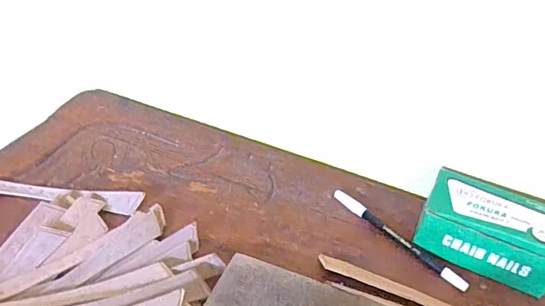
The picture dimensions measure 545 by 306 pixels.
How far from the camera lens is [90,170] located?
486 mm

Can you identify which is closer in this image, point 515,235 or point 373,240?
point 515,235

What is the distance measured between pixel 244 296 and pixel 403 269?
14.4cm

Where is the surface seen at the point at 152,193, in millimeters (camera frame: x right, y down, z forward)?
(-117, 40, 455)

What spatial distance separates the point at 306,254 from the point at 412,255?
0.318 feet

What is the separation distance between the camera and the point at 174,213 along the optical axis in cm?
43.9

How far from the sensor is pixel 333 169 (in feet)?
1.678

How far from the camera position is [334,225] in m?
0.443

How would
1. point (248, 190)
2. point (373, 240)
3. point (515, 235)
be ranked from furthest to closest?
point (248, 190)
point (373, 240)
point (515, 235)

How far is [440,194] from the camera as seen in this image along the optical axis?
0.421m

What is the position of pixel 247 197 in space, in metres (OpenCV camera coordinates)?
(-0.025, 0.045, 0.468)

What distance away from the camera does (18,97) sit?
91.3 cm

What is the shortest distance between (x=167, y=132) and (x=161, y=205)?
12.3 centimetres

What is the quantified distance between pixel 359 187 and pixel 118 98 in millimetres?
312

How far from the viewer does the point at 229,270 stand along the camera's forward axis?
0.383 metres

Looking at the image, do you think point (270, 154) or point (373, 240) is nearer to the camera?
point (373, 240)

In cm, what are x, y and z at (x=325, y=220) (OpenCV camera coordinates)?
(5.2, 6.7, 44.9)

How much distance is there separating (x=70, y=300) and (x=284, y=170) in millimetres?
241

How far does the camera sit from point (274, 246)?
16.62 inches

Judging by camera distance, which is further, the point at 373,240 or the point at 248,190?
the point at 248,190

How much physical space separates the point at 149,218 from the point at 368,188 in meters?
0.227

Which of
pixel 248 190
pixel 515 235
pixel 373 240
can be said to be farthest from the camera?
pixel 248 190

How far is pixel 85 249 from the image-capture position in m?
0.399
